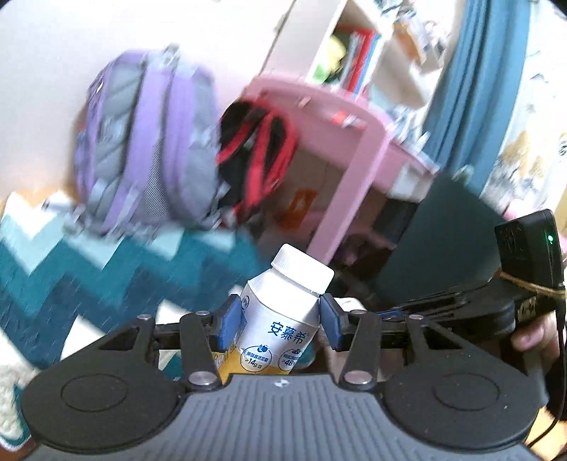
Looking through the camera, the pink desk at x=354, y=142 is about 22.1 inches away.
The scene depth at the purple backpack at x=142, y=142 is 18.4 inches.
The estimated depth of the spot at pixel x=457, y=159 from the camera is 50.1 inches.
From where the picture was taken, the white yogurt bottle at x=284, y=319 is about 5.1 inches away.
The camera is separated from the spot at pixel x=348, y=331 by 3.9 inches.
